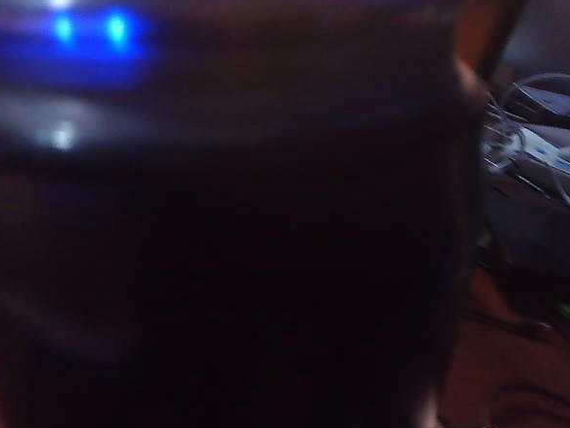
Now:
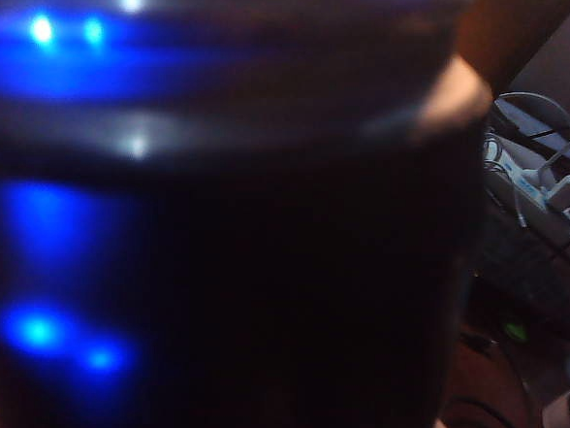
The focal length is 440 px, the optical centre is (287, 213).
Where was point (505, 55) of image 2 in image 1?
[481, 48]
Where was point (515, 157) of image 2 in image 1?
[550, 139]
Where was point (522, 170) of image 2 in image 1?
[559, 150]
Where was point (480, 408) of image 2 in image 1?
[540, 395]
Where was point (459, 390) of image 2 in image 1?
[514, 381]
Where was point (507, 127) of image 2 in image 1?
[538, 112]
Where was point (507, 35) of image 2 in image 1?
[477, 29]
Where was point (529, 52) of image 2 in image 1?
[503, 39]
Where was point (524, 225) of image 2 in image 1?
out of view
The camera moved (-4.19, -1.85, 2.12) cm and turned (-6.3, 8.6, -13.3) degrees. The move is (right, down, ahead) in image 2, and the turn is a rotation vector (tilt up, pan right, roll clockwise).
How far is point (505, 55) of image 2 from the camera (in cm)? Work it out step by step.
Same point in image 1: (481, 48)
Lens distortion: small
Corrected for the turn = (481, 48) rotated by (6.3, -8.6, 13.3) degrees = (450, 44)
Shift in x = 450 - 505 = -55 px
Pixels from centre = 450 - 287 = 163 px
Depth = (focal length * move right - pixels from centre * move ahead) / shift = (440 * (-4.19) - 163 * 2.12) / (-55) = (-1843.6 - 345.56) / (-55) = -2189.16 / (-55) = 39.8 cm
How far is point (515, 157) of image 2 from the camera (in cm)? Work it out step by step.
Same point in image 1: (550, 139)
Lens distortion: small
Corrected for the turn = (550, 139) rotated by (6.3, -8.6, 13.3) degrees = (485, 148)
Shift in x = 485 - 515 = -30 px
Pixels from centre = 485 - 287 = 198 px
Depth = (focal length * move right - pixels from centre * move ahead) / shift = (440 * (-4.19) - 198 * 2.12) / (-30) = (-1843.6 - 419.76) / (-30) = -2263.36 / (-30) = 75.4 cm
